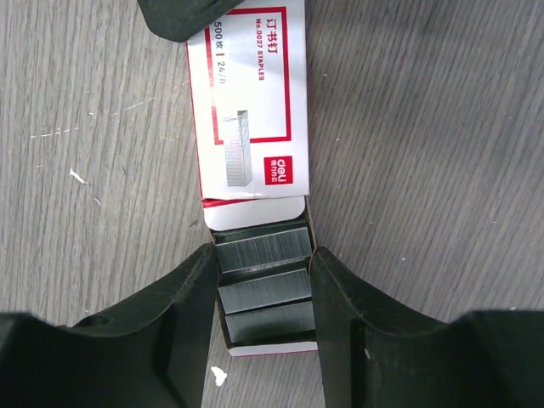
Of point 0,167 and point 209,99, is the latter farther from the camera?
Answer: No.
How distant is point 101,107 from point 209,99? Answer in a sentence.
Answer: A string stretched from point 209,99 to point 101,107 would measure 4.6 centimeters.
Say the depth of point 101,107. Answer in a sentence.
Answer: From the viewpoint of this photo, point 101,107 is 13.8 centimeters away.
